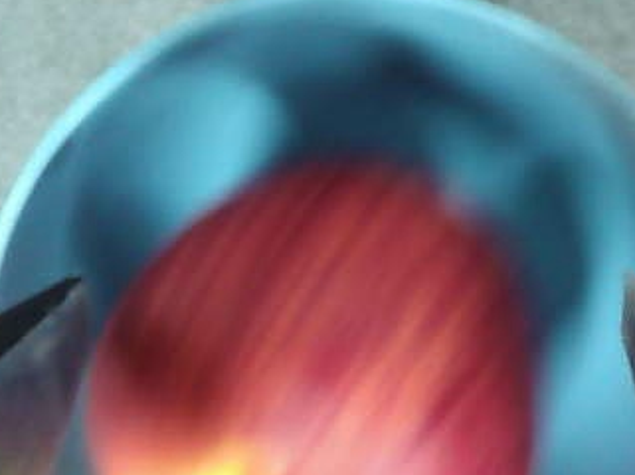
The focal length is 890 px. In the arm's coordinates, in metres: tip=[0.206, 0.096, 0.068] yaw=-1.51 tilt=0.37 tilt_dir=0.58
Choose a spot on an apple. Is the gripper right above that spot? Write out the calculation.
Apple: pixel (309, 380)
Spot straight below the gripper: (365, 300)
Gap right in the picture ≈ -0.008 m
Gap up in the picture ≈ -0.012 m
Picture right, in the arm's axes = (cos(yaw), sin(yaw)) = (cos(-1.51), sin(-1.51)) = (0.061, -0.998)
Picture up, in the arm's axes = (-sin(yaw), cos(yaw)) = (0.998, 0.061)
Move = gap right * picture right + gap up * picture up = -0.008 * (0.061, -0.998) + (-0.012) * (0.998, 0.061) = (-0.012, 0.007) m
Target = tip + move = (0.206, 0.096) + (-0.012, 0.007) = (0.194, 0.103) m
Length of the move = sqrt((-0.012)^2 + 0.007^2) = 0.014 m
Lined up (within 0.02 m)? 0.014 < 0.02, so yes
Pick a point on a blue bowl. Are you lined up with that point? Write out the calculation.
Blue bowl: pixel (618, 189)
Spot straight below the gripper: (365, 300)
Gap right in the picture ≈ 0.039 m
Gap up in the picture ≈ 0.014 m
Picture right, in the arm's axes = (cos(yaw), sin(yaw)) = (cos(-1.51), sin(-1.51)) = (0.061, -0.998)
Picture up, in the arm's axes = (-sin(yaw), cos(yaw)) = (0.998, 0.061)
Move = gap right * picture right + gap up * picture up = 0.039 * (0.061, -0.998) + 0.014 * (0.998, 0.061) = (0.016, -0.038) m
Target = tip + move = (0.206, 0.096) + (0.016, -0.038) = (0.222, 0.058) m
Length of the move = sqrt(0.016^2 + (-0.038)^2) = 0.041 m
Lined up (within 0.02 m)? 0.041 >= 0.02, so no
